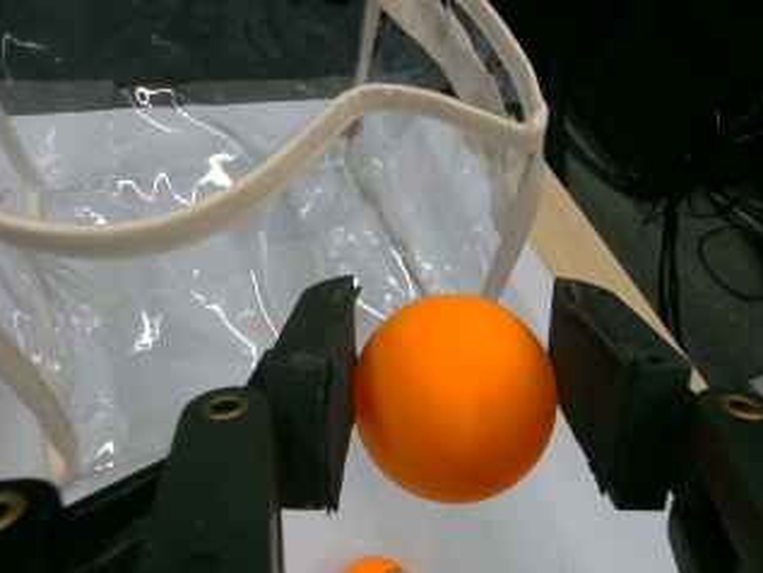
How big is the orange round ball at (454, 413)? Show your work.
Real span ≈ 3.6 cm
Opposite edges: (454, 294), (454, 501)
Span in pixels = 501 - 294 = 207 px
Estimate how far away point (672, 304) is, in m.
1.34
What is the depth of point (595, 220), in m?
1.47
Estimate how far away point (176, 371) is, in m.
0.31
